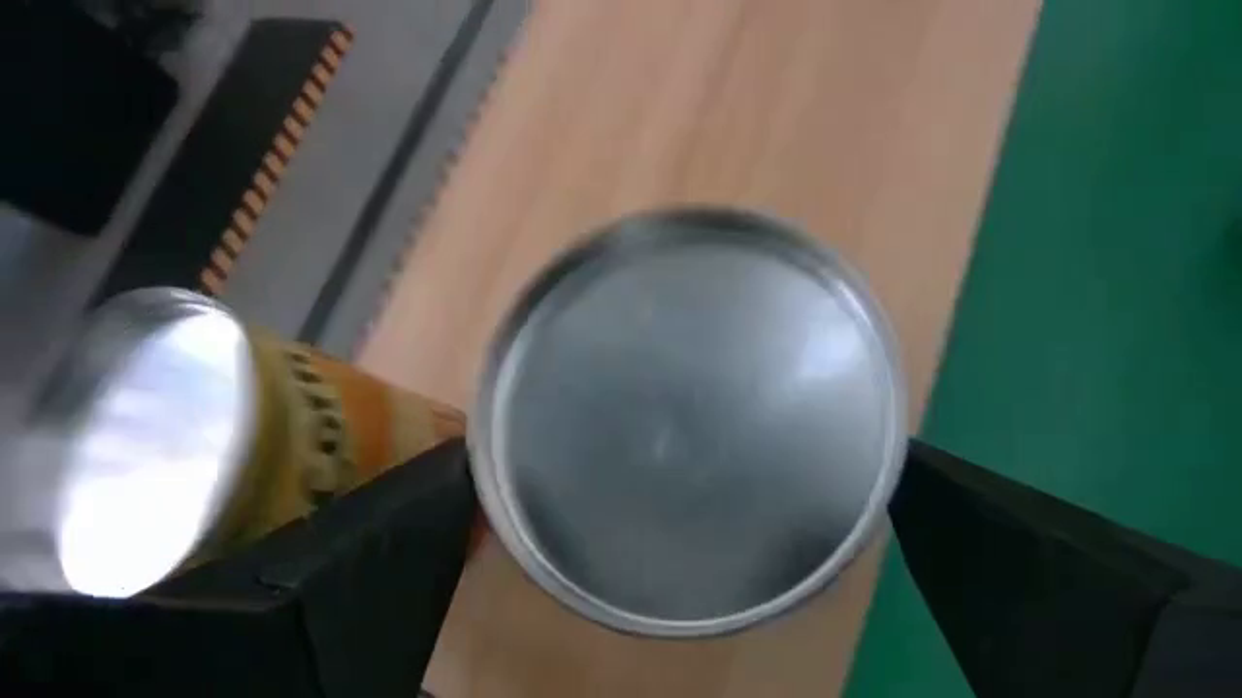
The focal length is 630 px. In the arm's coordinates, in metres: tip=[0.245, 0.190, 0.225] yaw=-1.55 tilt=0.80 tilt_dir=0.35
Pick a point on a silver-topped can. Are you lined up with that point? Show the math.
Silver-topped can: pixel (691, 419)
Where the gripper would land if lowered straight down: (684, 464)
Gap right in the picture: about 0.005 m
Gap up in the picture: about 0.004 m
Picture right, in the arm's axes = (cos(yaw), sin(yaw)) = (cos(-1.55), sin(-1.55)) = (0.021, -1.000)
Picture up, in the arm's axes = (-sin(yaw), cos(yaw)) = (1.000, 0.021)
Move = gap right * picture right + gap up * picture up = 0.005 * (0.021, -1.000) + 0.004 * (1.000, 0.021) = (0.004, -0.005) m
Goal = tip + move = (0.245, 0.190) + (0.004, -0.005) = (0.249, 0.185) m
Length of the move = sqrt(0.004^2 + (-0.005)^2) = 0.006 m
Lined up (within 0.02 m)? 0.006 < 0.02, so yes
